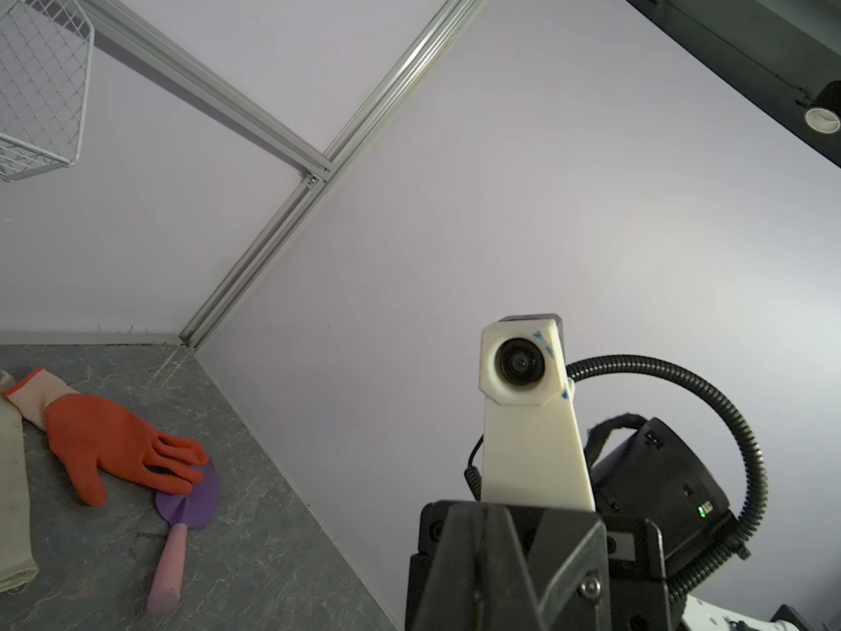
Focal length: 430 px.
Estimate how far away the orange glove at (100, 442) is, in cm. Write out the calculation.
True size ≈ 10.7 cm
Opposite edges: (77, 492), (118, 405)
Apparent size = √((118 - 77)² + (492 - 405)²) = 96 px
Distance = focal length · true size / apparent size = 430 · 10.7 / 96 = 47.9 cm
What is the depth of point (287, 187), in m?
0.773
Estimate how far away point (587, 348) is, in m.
0.686
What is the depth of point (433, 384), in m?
0.723
